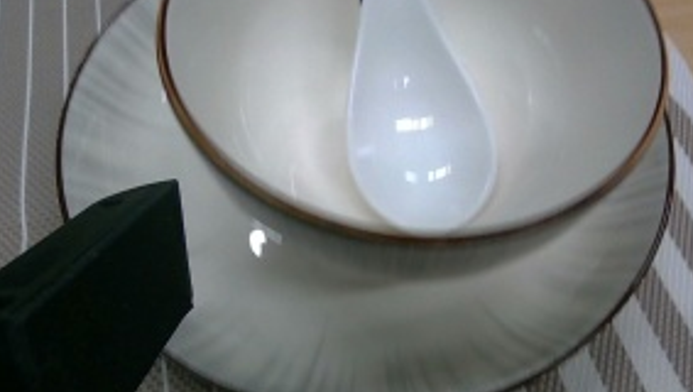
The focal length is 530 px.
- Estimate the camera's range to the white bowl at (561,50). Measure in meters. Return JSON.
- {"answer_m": 0.15}
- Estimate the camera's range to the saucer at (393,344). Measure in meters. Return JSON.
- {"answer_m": 0.15}
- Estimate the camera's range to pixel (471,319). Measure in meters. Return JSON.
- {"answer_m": 0.15}
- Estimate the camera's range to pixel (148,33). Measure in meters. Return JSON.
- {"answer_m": 0.19}
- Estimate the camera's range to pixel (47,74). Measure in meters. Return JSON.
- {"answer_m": 0.21}
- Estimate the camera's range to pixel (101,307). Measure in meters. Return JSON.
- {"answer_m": 0.07}
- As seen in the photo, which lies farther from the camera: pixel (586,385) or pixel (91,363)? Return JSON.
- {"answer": "pixel (586,385)"}
